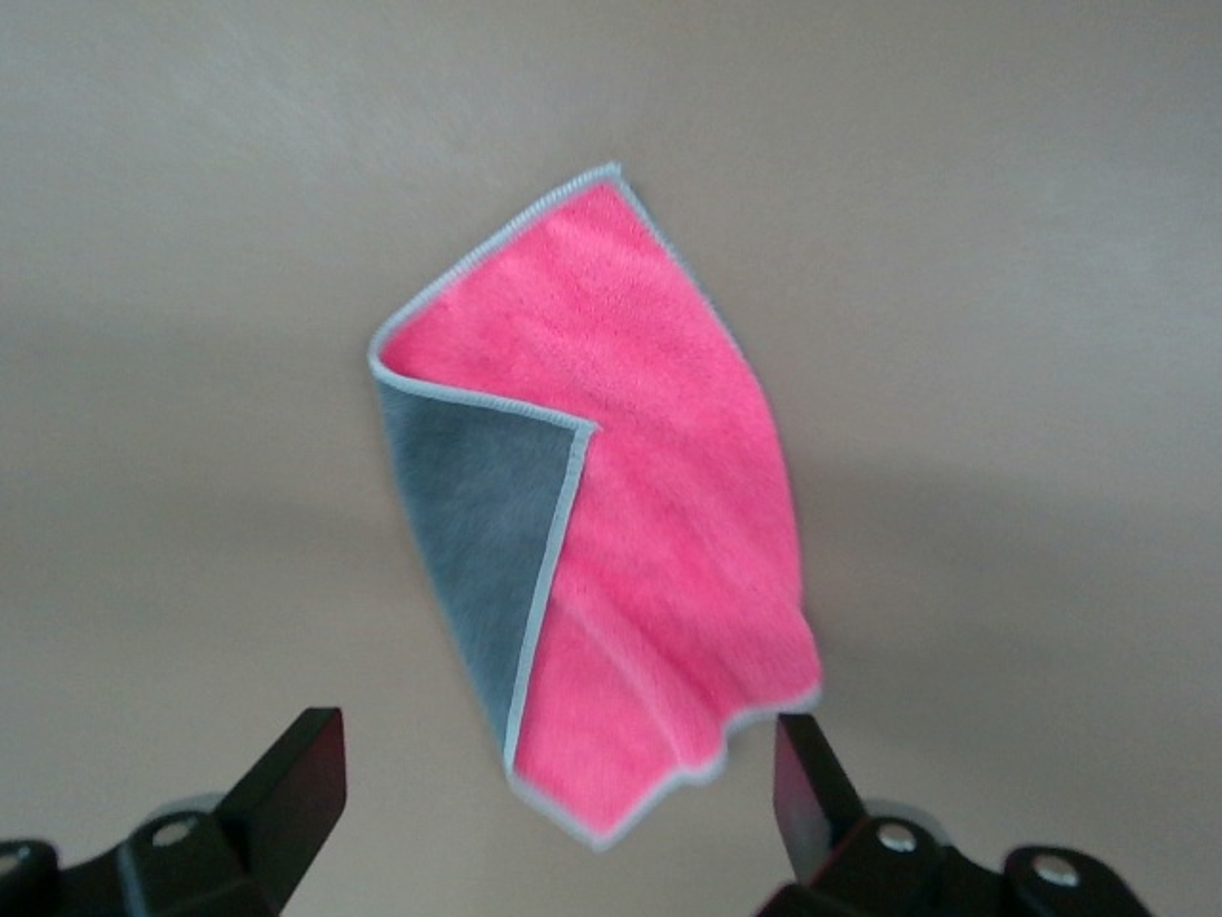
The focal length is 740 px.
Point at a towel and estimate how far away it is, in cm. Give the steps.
Pixel: (587, 463)
Endpoints: (498, 234), (710, 776)
Span in the image = √((710 − 498)² + (776 − 234)²) = 582 px
True span ≈ 25.8 cm
Depth = focal length × true span / span in the image = 740 × 25.8 / 582 = 32.8 cm
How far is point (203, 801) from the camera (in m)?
0.349
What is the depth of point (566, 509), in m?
0.318
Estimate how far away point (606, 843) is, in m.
0.355
